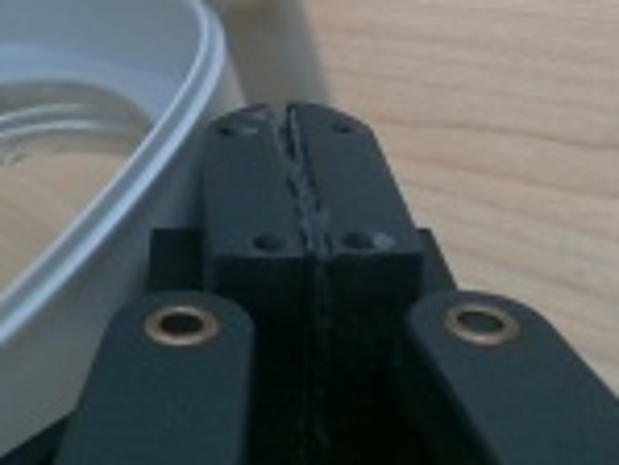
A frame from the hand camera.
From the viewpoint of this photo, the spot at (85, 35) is 5.7 inches away.
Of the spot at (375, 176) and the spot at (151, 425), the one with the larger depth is the spot at (375, 176).
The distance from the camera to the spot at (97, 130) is 6.1 inches.
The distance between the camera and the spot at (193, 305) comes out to 2.9 inches.
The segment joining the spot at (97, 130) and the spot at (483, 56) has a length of 5.2 inches.
